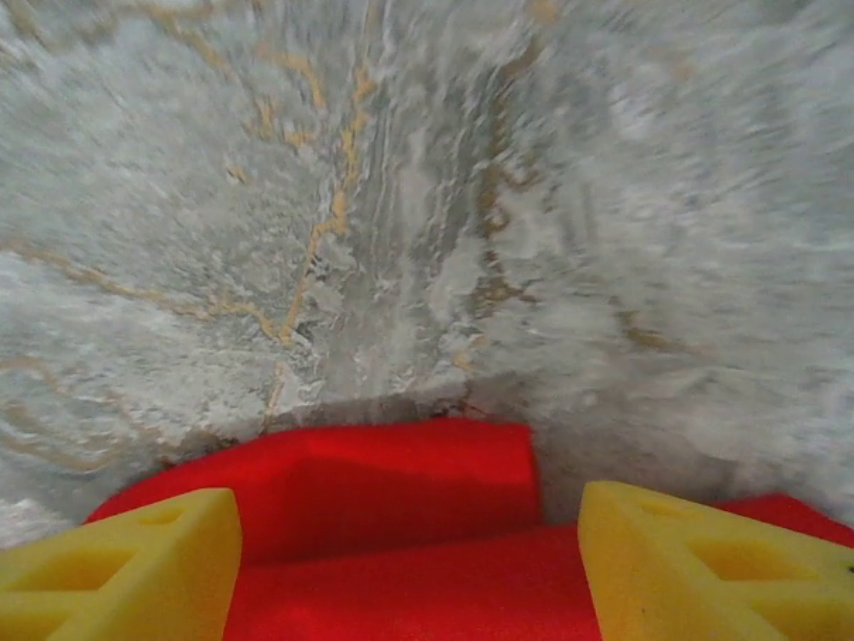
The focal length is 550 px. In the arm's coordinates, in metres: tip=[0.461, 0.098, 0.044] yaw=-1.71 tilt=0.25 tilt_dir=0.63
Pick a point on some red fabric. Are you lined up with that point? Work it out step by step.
Red fabric: at (397, 492)
Where the gripper would land: (423, 463)
Error right in the picture ≈ -0.005 m
Error up in the picture ≈ -0.007 m
Picture right, in the arm's axes = (cos(yaw), sin(yaw)) = (cos(-1.71), sin(-1.71)) = (-0.139, -0.990)
Picture up, in the arm's axes = (-sin(yaw), cos(yaw)) = (0.990, -0.139)
Move = error right · picture right + error up · picture up = -0.005 · (-0.139, -0.990) + (-0.007) · (0.990, -0.139) = (-0.006, 0.006) m
Target = tip + move = (0.461, 0.098) + (-0.006, 0.006) = (0.455, 0.104) m
Length of the move = √((-0.006)² + 0.006²) = 0.008 m
Lined up (within 0.02 m)? 0.008 < 0.02, so yes
